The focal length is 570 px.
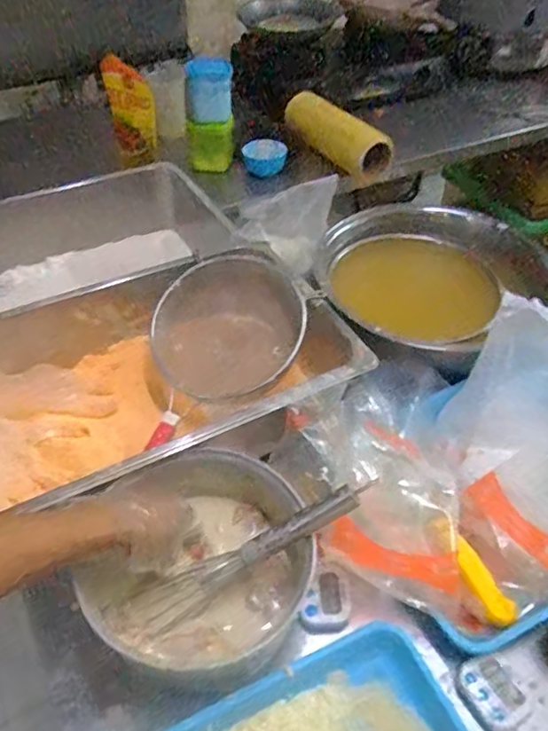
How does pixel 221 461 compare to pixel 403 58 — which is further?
pixel 403 58

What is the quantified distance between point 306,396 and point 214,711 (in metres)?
0.337

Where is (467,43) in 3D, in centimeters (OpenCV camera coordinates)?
(54.4, -90.5, 160.0)

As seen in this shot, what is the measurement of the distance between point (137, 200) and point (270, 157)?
335mm

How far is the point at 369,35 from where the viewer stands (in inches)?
60.03

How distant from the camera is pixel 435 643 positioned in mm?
623

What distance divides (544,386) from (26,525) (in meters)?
0.637

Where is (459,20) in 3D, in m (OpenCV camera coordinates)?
(0.509, -0.943, 1.560)

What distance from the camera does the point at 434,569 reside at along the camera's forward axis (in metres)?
0.615

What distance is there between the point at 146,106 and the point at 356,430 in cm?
77.5

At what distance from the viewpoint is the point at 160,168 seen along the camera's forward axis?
3.630 ft

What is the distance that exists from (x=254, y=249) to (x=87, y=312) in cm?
26.8

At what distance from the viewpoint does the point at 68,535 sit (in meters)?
0.466

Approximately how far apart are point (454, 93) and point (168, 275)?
4.142 ft

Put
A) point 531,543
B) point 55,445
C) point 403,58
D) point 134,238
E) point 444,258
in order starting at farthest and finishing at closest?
point 403,58, point 134,238, point 444,258, point 55,445, point 531,543

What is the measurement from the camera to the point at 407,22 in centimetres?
152.9

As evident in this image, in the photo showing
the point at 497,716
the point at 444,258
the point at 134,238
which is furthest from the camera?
the point at 134,238

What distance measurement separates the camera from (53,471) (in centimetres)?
74.2

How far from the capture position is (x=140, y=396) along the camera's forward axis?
2.872 feet

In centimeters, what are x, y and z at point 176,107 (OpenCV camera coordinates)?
(-21.8, -58.0, 128.2)

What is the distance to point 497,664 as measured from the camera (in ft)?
1.983

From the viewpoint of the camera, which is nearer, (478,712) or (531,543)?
(478,712)
